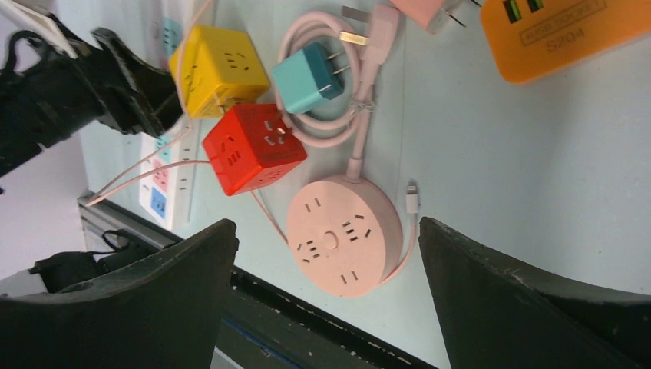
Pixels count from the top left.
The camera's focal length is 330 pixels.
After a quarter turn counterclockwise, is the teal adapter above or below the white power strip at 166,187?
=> above
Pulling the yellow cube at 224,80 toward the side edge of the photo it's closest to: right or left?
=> left
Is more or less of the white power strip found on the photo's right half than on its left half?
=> less
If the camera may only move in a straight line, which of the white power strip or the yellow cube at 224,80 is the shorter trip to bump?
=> the yellow cube
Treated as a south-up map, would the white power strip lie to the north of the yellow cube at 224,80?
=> yes
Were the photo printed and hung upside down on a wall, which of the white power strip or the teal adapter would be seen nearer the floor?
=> the teal adapter
